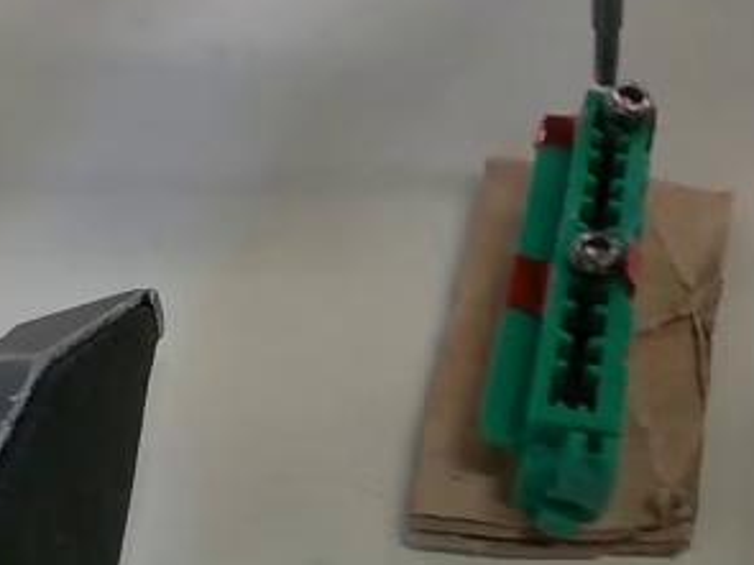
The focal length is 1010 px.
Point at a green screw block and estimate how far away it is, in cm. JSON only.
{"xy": [553, 402], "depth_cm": 9.9}
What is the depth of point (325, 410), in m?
0.107
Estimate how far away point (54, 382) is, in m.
0.074
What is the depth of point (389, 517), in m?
0.099
